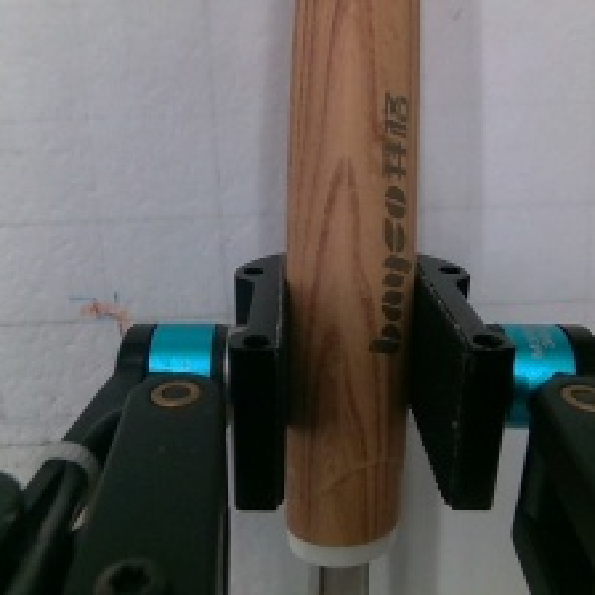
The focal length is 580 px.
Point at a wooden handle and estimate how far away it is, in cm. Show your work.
Pixel: (354, 136)
Edge pixels: (287, 260), (412, 262)
Apparent span = sqrt((412 - 287)^2 + (262 - 260)^2) = 125 px
Actual span ≈ 1.8 cm
Depth = focal length * actual span / apparent span = 580 * 1.8 / 125 = 8.4 cm
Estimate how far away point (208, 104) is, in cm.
10.7
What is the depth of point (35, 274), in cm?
11.2
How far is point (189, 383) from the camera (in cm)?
7.0
